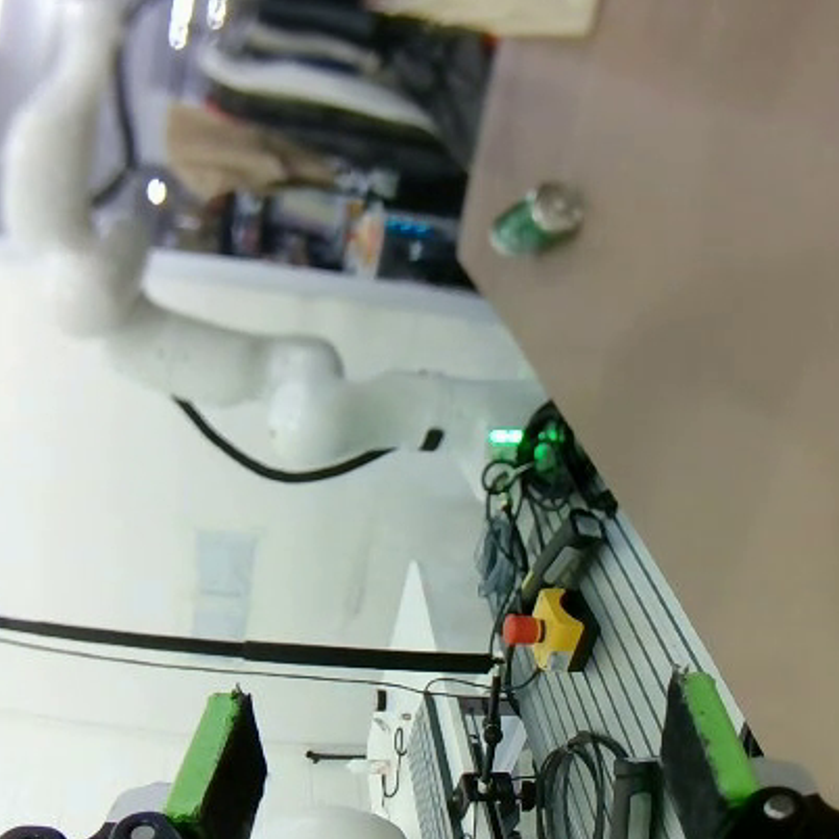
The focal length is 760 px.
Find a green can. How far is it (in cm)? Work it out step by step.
Location: (543, 218)
Edge pixels: (522, 199), (553, 246)
Size in the image = √((553 - 522)² + (246 - 199)²) = 56 px
True size ≈ 5.6 cm
Distance from the camera = focal length · true size / size in the image = 760 · 5.6 / 56 = 76.0 cm
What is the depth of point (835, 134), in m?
0.34
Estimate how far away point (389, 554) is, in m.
2.27
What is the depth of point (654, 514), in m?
0.51
